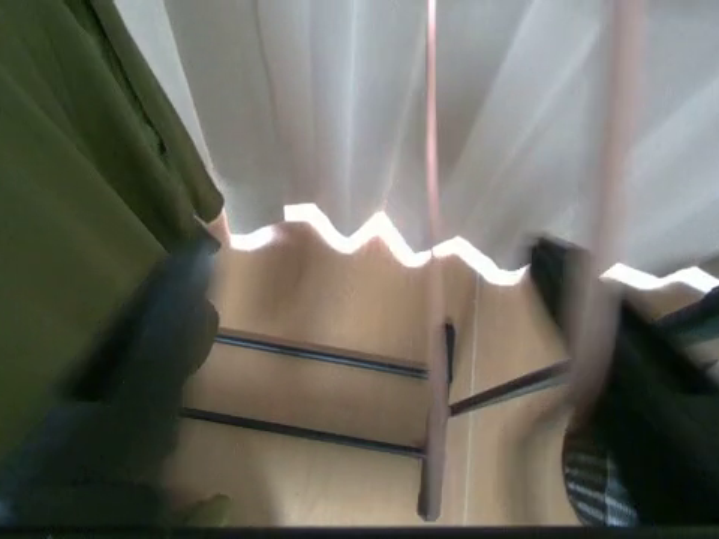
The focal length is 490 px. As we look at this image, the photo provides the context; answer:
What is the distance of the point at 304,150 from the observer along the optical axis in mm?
758

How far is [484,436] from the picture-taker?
3.171 feet

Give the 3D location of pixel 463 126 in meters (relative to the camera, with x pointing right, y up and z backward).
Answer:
(0.143, 0.197, -0.675)

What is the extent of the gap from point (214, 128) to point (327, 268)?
1.311 ft

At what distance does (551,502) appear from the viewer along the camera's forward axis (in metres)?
0.951

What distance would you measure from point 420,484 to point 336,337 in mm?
319

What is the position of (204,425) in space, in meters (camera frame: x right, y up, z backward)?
(-0.295, -0.299, -0.911)

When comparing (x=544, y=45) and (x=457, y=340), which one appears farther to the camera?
(x=457, y=340)

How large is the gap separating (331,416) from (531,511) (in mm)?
423

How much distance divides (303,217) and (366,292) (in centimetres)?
20.4

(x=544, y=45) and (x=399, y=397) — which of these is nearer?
(x=544, y=45)

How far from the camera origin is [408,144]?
724mm

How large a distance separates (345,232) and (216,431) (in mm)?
470

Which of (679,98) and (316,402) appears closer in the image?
(679,98)

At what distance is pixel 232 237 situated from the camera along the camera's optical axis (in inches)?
40.10

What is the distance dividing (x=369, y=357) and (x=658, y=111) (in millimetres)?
627

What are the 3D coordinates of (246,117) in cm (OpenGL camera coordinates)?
(-16.1, 21.7, -68.7)

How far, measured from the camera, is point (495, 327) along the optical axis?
3.365 feet

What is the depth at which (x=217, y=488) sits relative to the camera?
0.886m

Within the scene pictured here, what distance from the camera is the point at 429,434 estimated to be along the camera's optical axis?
37.31 inches

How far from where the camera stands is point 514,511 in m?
0.938
